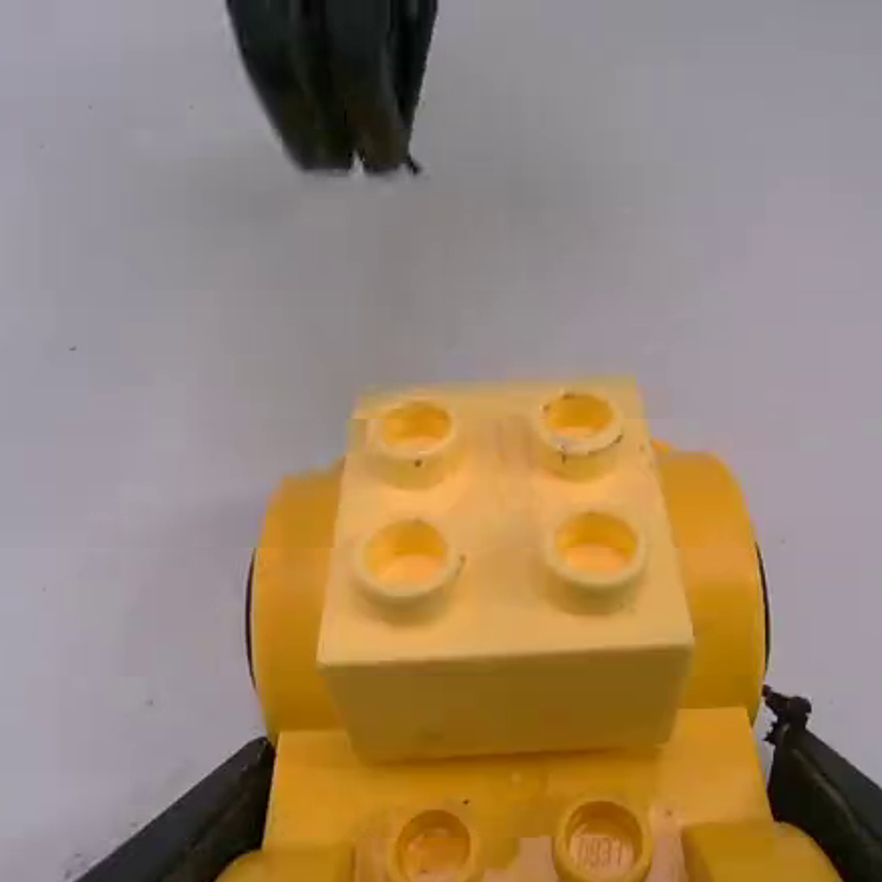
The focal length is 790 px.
In the gripper's camera frame, the direction toward the pale yellow block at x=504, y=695 is up.
Relative to the camera, the pale yellow block sits at a depth of 7 centimetres.
